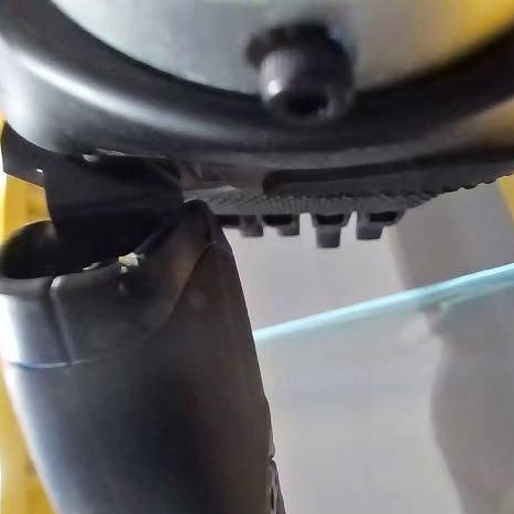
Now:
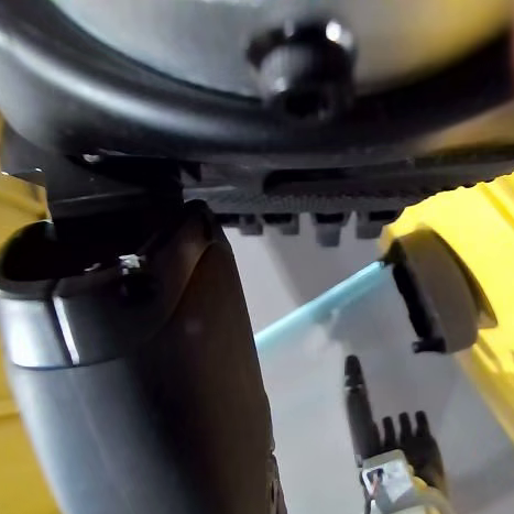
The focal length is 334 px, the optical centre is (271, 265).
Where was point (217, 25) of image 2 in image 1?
moved
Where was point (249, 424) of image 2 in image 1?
on the gripper
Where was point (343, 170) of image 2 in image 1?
on the gripper
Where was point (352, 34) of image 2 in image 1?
moved
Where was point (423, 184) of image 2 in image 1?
on the gripper
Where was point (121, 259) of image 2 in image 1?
on the gripper
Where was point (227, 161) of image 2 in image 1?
on the gripper
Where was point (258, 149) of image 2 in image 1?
on the gripper
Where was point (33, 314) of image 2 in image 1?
moved
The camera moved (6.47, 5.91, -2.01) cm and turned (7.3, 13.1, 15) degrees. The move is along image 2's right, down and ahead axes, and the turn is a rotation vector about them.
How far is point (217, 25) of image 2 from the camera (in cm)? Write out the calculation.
In image 1: it moved, so can't triangulate
Estimated depth: about 4.6 cm
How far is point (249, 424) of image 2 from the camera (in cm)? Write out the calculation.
In image 1: it moves with the camera, so can't triangulate
Estimated depth: about 7.2 cm
